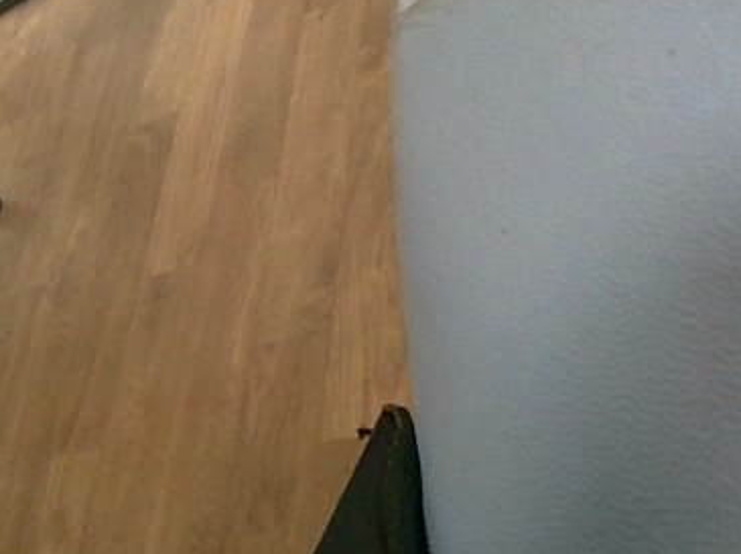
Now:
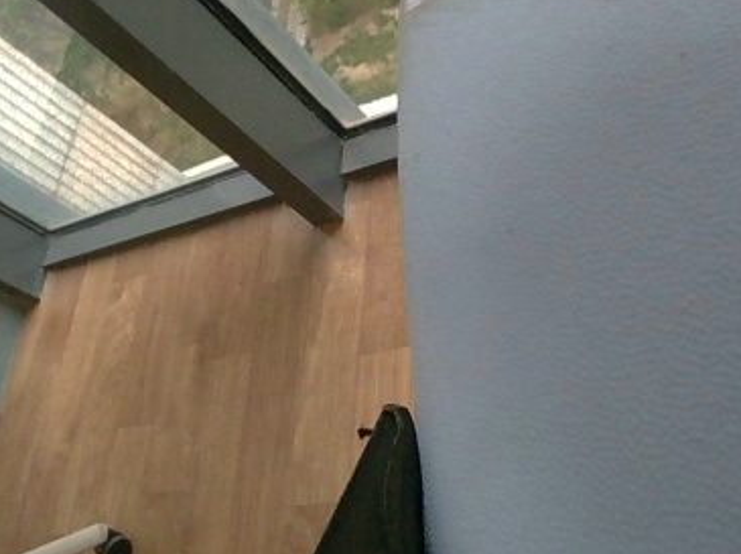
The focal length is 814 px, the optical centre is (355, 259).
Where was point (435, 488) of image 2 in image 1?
on the gripper
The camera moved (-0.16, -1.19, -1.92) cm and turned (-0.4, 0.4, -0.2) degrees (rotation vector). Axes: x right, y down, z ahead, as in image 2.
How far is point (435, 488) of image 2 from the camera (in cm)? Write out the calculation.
Same point in image 1: it moves with the camera, so can't triangulate
Estimated depth ≈ 7.6 cm
